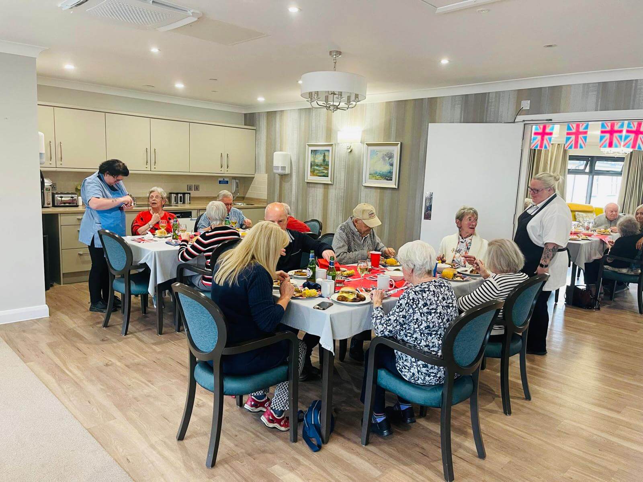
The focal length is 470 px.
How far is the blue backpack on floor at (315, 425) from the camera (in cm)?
266.8
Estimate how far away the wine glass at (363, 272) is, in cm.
345.5
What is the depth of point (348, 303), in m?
2.674
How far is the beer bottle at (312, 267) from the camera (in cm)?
309.0
